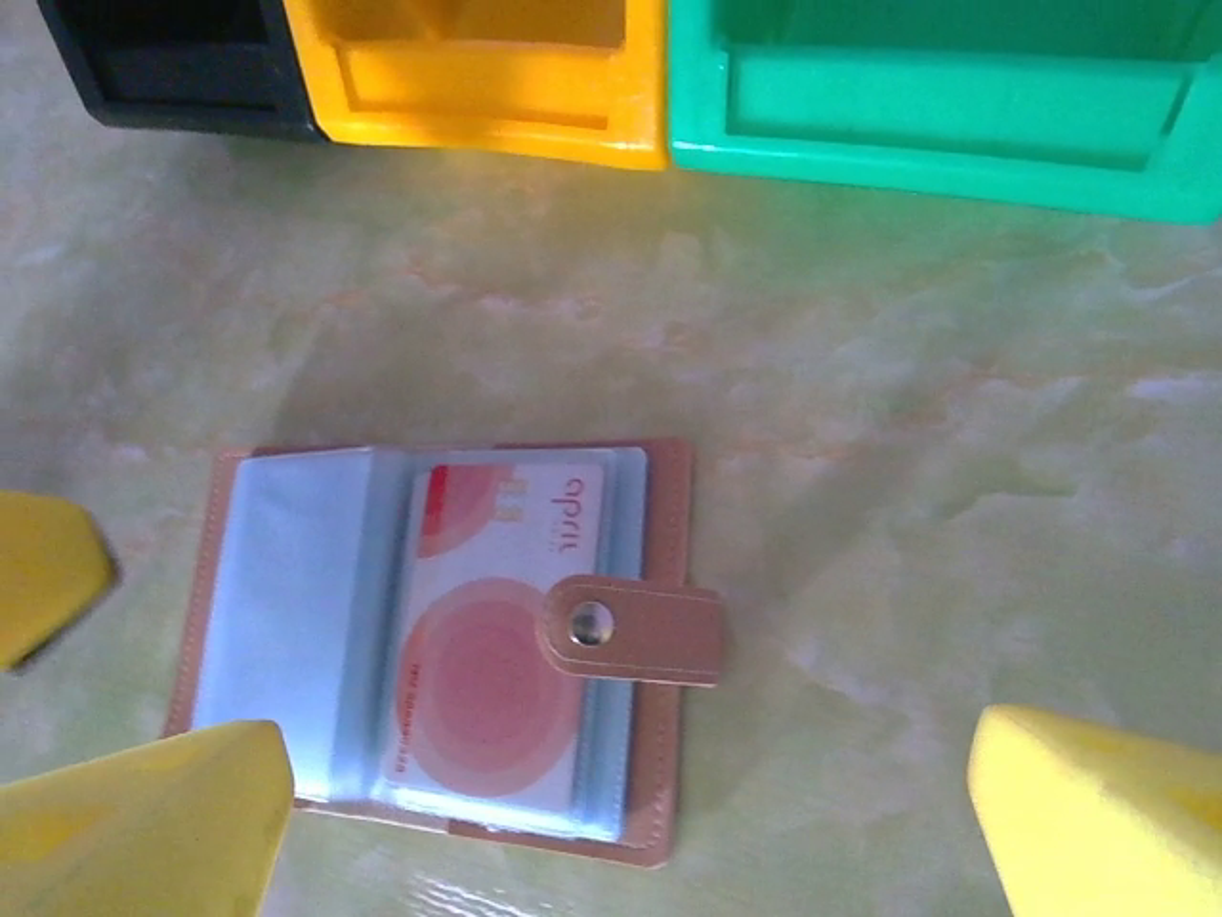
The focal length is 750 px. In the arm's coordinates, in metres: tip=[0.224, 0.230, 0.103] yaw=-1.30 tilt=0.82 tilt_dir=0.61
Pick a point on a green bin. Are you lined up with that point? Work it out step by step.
Green bin: pixel (1054, 104)
Going straight down, the gripper lands at: (761, 728)
Offset right in the image ≈ 0.078 m
Offset up in the image ≈ 0.121 m
Image right, in the arm's axes = (cos(yaw), sin(yaw)) = (cos(-1.30), sin(-1.30)) = (0.267, -0.964)
Image up, in the arm's axes = (-sin(yaw), cos(yaw)) = (0.964, 0.267)
Move = offset right × image right + offset up × image up = 0.078 × (0.267, -0.964) + 0.121 × (0.964, 0.267) = (0.137, -0.043) m
Goal = tip + move = (0.224, 0.230) + (0.137, -0.043) = (0.361, 0.187) m
Distance to move = √(0.137² + (-0.043)²) = 0.144 m
Lined up (within 0.02 m)? 0.144 ≥ 0.02, so no
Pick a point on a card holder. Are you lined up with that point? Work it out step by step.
Card holder: pixel (646, 631)
Going straight down, the gripper lands at: (761, 728)
Offset right in the image ≈ -0.018 m
Offset up in the image ≈ 0.022 m
Image right, in the arm's axes = (cos(yaw), sin(yaw)) = (cos(-1.30), sin(-1.30)) = (0.267, -0.964)
Image up, in the arm's axes = (-sin(yaw), cos(yaw)) = (0.964, 0.267)
Move = offset right × image right + offset up × image up = -0.018 × (0.267, -0.964) + 0.022 × (0.964, 0.267) = (0.016, 0.023) m
Goal = tip + move = (0.224, 0.230) + (0.016, 0.023) = (0.240, 0.253) m
Distance to move = √(0.016² + 0.023²) = 0.028 m
Lined up (within 0.02 m)? 0.028 ≥ 0.02, so no
